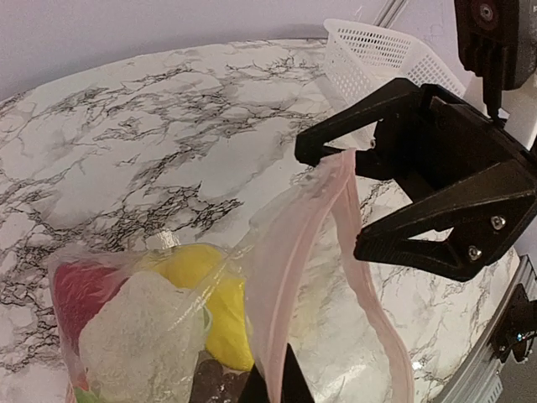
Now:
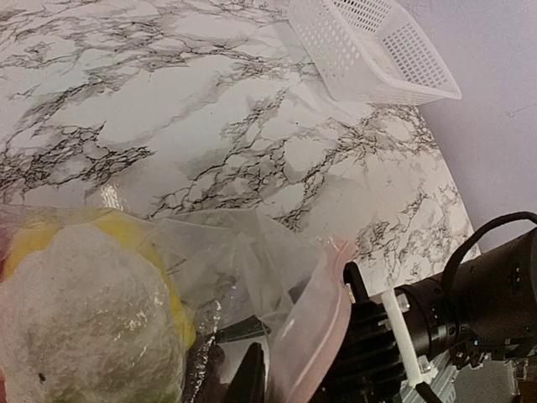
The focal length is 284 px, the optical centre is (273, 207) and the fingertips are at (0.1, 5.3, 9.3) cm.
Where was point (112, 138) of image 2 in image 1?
[209, 194]
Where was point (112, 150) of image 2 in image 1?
[211, 203]
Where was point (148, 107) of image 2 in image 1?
[232, 168]
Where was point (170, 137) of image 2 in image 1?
[253, 189]
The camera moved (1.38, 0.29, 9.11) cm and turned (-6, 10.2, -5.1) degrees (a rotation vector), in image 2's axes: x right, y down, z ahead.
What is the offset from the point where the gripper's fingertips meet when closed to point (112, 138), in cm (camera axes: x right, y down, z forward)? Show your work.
In image 1: (209, 194)
Lens distortion: too large to triangulate
Estimated depth ≈ 22.3 cm
Right of the camera ≈ -14.6 cm
Down from the camera ≈ -6.2 cm
From the fingertips = (right, down, depth) − fingertips = (-14.6, -6.2, 22.3) − (0.1, 5.3, 9.3) = (-14.7, -11.5, 13.0) cm
Between the fingers? no
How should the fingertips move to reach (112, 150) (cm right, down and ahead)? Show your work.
In image 1: (211, 203)
Lens distortion: too large to triangulate
Estimated depth ≈ 22.1 cm
Right of the camera ≈ -14.3 cm
Down from the camera ≈ -5.0 cm
From the fingertips = (right, down, depth) − fingertips = (-14.3, -5.0, 22.1) − (0.1, 5.3, 9.3) = (-14.4, -10.3, 12.8) cm
Between the fingers? no
